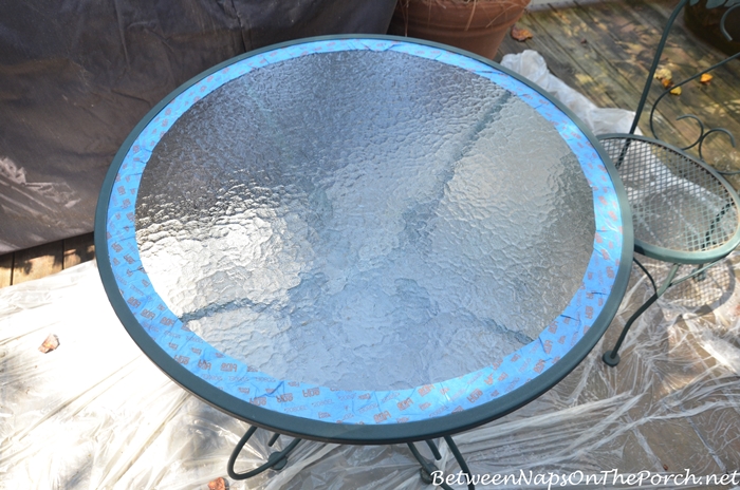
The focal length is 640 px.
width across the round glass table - 0.87 m
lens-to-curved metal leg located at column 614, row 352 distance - 1.50 m
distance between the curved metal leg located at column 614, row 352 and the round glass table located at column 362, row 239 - 0.80 m
